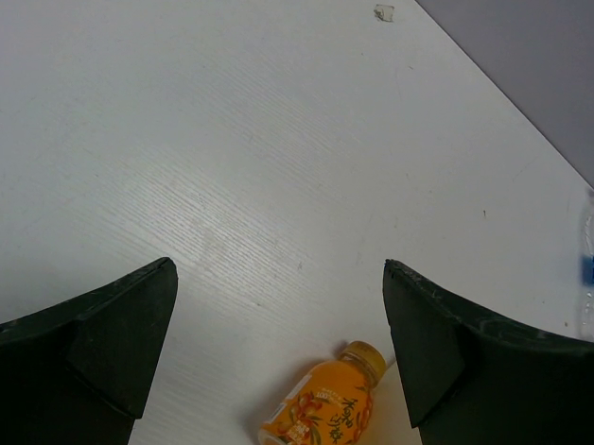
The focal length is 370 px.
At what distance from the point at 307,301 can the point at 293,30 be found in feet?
0.877

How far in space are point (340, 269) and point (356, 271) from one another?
0.70 inches

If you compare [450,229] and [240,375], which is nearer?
[240,375]

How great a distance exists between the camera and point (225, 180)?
323 millimetres

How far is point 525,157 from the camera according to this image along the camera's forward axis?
50.5cm

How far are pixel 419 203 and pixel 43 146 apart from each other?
14.03 inches

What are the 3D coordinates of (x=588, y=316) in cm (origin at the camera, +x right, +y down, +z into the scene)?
(41.1, 13.3, 52.2)

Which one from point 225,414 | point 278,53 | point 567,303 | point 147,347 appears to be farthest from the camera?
point 567,303

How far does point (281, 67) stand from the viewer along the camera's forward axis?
14.16 inches

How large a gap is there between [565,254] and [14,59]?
655mm

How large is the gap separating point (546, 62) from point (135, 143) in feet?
1.530

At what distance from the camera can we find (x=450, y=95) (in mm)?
456

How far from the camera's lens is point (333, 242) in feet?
1.189

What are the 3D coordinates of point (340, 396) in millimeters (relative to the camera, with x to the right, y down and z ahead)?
(33, 133, 282)

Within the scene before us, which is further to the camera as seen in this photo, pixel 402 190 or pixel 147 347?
pixel 402 190

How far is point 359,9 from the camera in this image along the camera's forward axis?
16.14 inches

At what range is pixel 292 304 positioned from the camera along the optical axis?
0.337 meters

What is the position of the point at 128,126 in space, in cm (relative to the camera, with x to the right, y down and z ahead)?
(-13.5, -7.7, 29.4)

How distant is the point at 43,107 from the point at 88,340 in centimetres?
25.8

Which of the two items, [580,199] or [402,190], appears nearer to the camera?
[402,190]

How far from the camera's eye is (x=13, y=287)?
0.824 feet

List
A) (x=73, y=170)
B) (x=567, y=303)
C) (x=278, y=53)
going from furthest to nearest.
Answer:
(x=567, y=303)
(x=278, y=53)
(x=73, y=170)

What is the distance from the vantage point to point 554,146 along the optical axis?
21.03 inches
